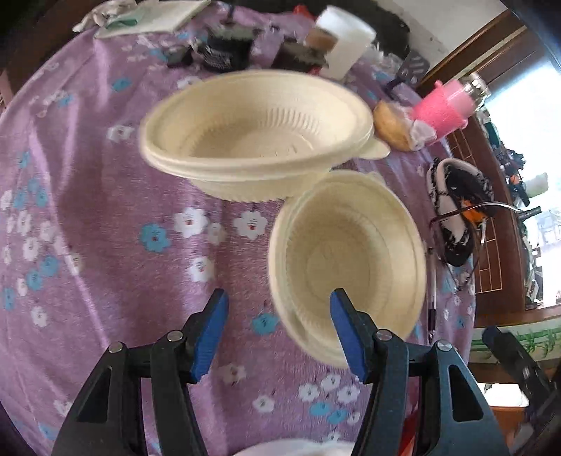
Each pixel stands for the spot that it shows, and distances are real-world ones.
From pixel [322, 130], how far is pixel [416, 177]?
Straight line: 0.208 metres.

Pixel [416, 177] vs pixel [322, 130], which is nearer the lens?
I'd say pixel [322, 130].

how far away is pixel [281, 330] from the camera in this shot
Looks like 0.155 metres.

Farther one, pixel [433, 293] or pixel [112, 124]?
Pixel [433, 293] is farther.

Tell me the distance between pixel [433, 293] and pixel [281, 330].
Just about 0.218 metres.

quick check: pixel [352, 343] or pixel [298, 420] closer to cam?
Pixel [352, 343] sits closer.

